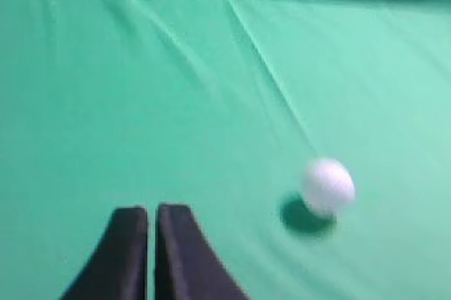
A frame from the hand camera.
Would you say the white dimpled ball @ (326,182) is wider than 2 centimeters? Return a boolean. true
